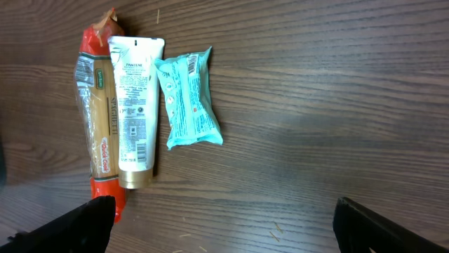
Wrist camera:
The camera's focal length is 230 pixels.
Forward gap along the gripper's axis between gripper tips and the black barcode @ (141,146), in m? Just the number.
0.205
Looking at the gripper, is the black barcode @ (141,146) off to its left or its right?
left
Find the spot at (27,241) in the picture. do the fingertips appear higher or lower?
higher
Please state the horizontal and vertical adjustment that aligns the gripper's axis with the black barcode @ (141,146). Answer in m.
left by 0.115, then down by 0.088
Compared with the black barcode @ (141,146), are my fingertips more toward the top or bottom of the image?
bottom
